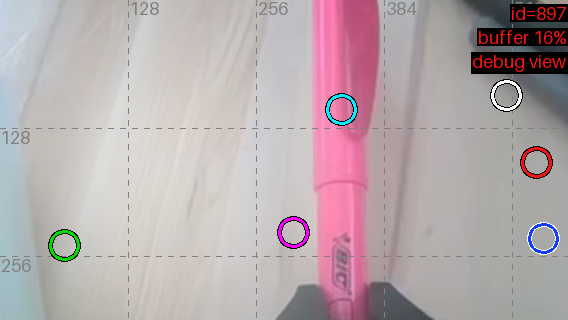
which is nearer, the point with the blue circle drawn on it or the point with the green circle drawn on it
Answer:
It's the point with the blue circle drawn on it.
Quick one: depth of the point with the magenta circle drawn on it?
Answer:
Estimated at 13.7 cm.
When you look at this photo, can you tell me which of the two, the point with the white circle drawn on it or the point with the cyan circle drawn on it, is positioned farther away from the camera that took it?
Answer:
The point with the white circle drawn on it is further.
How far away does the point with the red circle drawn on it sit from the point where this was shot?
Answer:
That's 12.8 cm.
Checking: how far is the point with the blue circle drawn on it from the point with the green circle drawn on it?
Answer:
It's about 12.3 cm.
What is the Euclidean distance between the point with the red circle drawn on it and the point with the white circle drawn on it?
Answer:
Around 2.0 cm.
